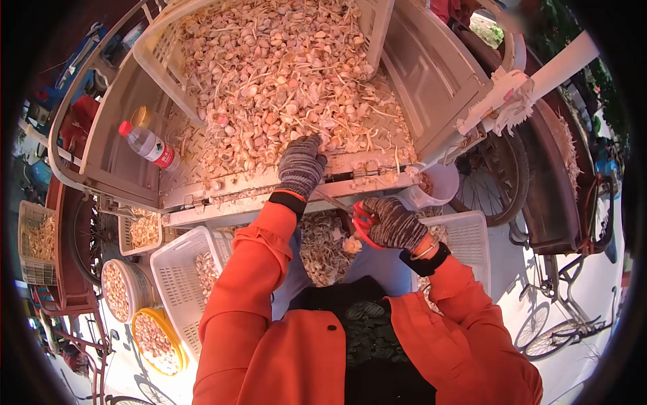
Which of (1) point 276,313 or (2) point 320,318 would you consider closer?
(2) point 320,318

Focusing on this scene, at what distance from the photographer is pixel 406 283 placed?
0.480 m

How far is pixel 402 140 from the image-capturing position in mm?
482

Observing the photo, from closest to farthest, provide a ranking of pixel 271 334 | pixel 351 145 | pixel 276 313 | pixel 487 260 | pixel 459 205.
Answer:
pixel 271 334 → pixel 276 313 → pixel 351 145 → pixel 487 260 → pixel 459 205

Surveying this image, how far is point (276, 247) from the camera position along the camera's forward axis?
0.960 feet

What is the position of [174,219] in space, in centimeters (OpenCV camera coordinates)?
(-41.9, 3.7, 46.9)

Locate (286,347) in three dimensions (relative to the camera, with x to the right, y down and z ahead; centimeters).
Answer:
(-4.3, 15.9, 19.3)

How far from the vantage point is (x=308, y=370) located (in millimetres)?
161

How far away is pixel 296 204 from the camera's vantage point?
0.349 m

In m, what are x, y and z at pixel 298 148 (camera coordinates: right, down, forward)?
(-0.047, -0.104, 0.361)

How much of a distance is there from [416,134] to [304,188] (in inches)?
12.65

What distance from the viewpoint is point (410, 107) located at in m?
0.471

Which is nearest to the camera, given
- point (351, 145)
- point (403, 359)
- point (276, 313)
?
point (403, 359)

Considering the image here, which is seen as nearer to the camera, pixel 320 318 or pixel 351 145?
pixel 320 318

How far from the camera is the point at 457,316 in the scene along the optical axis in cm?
25.5

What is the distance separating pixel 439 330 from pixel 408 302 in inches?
3.20

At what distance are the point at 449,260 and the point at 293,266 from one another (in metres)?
0.353

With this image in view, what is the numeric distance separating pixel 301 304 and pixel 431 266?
282 mm

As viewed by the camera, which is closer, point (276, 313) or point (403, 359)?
point (403, 359)

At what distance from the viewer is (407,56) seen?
0.415 meters

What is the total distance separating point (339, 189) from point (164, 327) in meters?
0.834

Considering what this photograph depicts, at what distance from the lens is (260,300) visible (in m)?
0.246

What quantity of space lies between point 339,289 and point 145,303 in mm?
957
